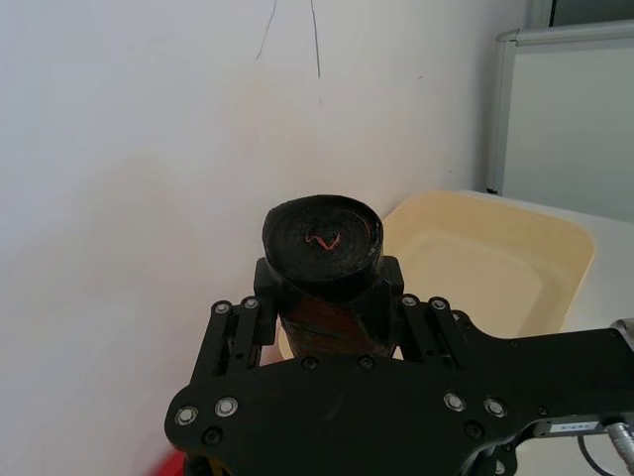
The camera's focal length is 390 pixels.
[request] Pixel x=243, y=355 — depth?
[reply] about 139 mm
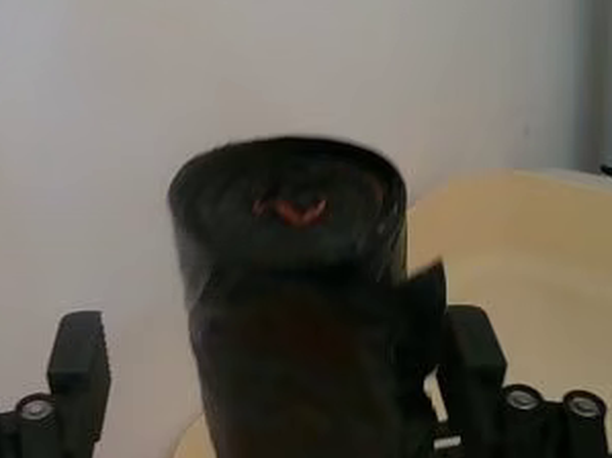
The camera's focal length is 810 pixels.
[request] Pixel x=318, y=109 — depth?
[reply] about 497 mm
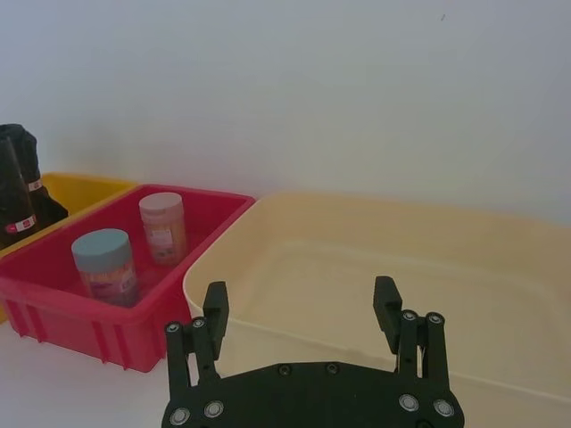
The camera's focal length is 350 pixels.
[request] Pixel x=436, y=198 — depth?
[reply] about 425 mm
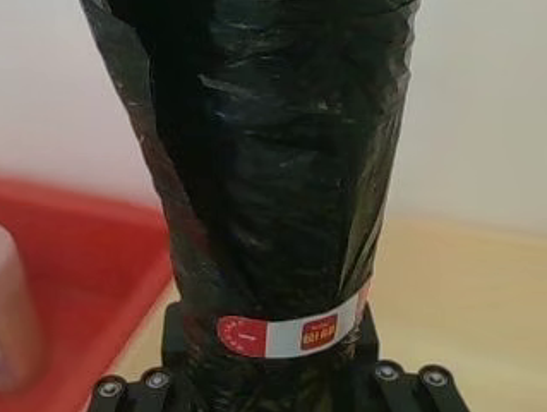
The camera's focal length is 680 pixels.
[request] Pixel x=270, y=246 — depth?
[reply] about 108 mm
